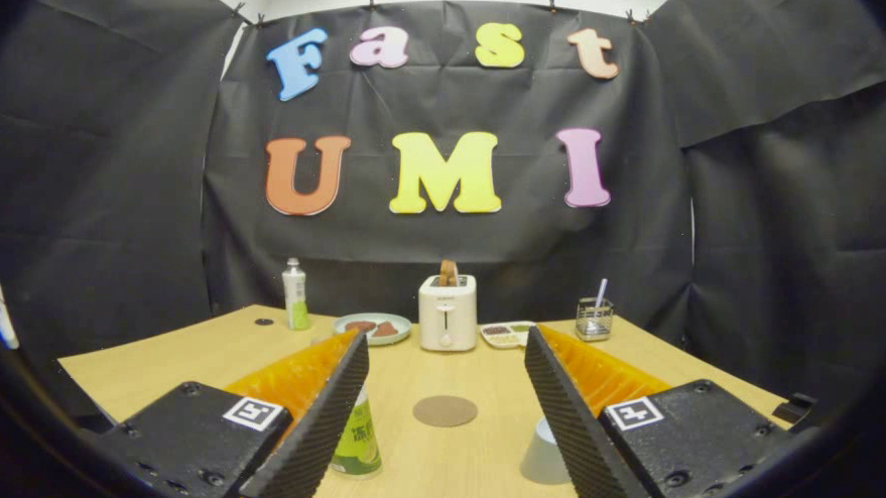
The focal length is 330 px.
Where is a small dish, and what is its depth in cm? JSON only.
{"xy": [507, 333], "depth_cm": 72.0}
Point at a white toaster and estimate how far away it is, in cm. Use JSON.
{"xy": [447, 310], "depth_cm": 64.7}
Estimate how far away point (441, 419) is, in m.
0.35
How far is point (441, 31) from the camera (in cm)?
109.3
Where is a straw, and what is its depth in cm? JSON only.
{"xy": [602, 290], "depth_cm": 70.7}
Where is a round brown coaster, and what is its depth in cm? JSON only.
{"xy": [445, 411], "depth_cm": 37.5}
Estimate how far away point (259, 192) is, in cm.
101.4
